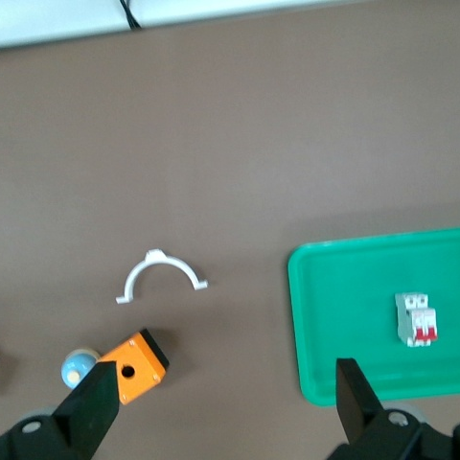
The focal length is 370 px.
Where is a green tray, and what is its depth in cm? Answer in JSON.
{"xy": [346, 282], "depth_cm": 61.5}
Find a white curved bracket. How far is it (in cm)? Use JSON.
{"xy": [154, 258], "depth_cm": 61.0}
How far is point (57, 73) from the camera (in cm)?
61.8
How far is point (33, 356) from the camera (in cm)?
64.0
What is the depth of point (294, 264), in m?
0.591
